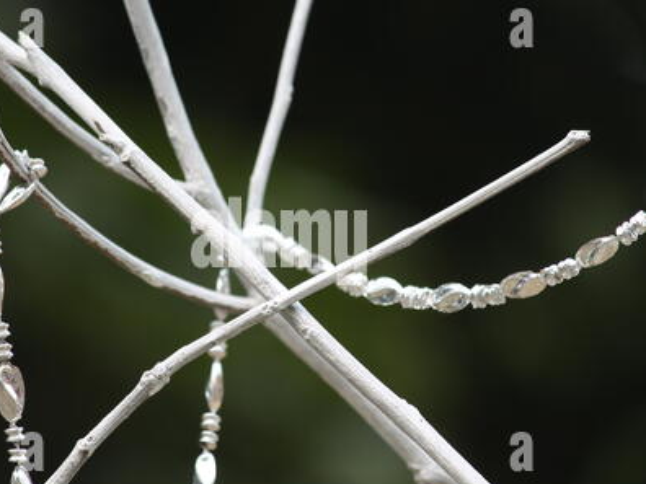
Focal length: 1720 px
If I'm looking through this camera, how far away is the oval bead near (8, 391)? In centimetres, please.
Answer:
roughly 43.4 centimetres
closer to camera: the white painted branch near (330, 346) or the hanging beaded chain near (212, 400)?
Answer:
the white painted branch
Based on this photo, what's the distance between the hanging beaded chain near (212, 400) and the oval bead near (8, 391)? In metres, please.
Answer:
roughly 0.111 metres
